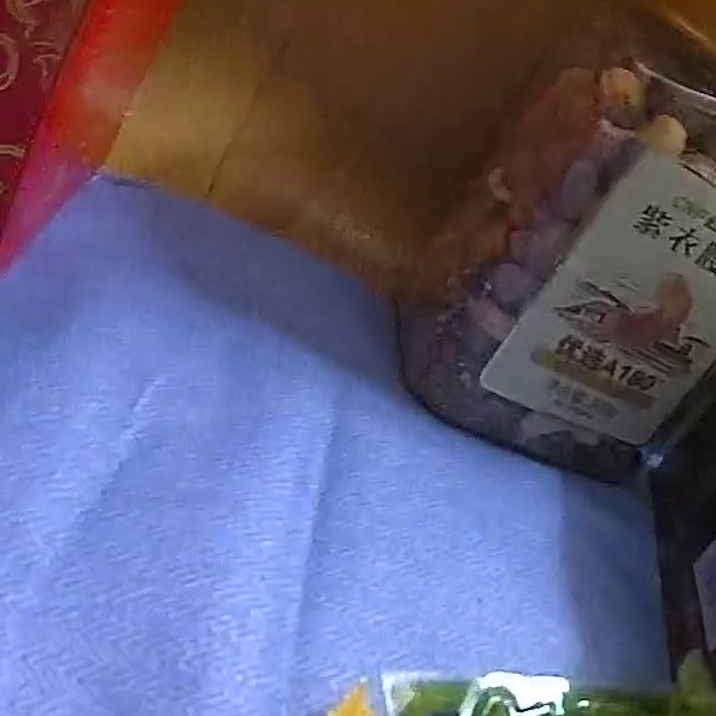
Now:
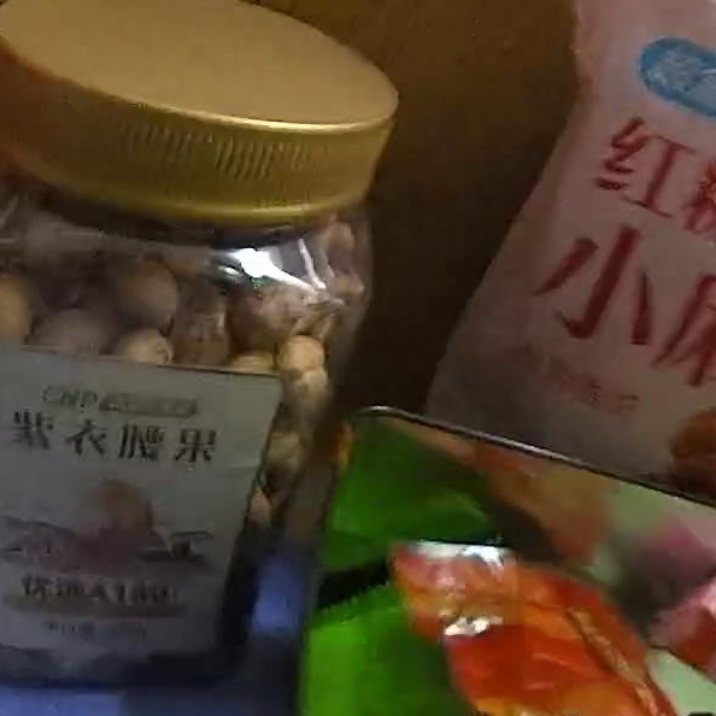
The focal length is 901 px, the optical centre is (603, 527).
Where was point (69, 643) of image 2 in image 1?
[553, 407]
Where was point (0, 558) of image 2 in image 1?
[558, 315]
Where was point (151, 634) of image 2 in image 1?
[617, 418]
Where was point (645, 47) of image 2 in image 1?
out of view
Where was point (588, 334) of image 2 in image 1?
out of view
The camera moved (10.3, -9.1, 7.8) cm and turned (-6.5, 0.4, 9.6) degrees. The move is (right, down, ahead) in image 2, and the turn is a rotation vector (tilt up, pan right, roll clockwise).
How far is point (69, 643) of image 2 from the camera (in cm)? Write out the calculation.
In image 1: (553, 407)
Lens distortion: too large to triangulate
Estimated depth ≈ 18.5 cm
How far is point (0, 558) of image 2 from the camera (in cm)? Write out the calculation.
In image 1: (558, 315)
Lens distortion: too large to triangulate
Estimated depth ≈ 16.2 cm
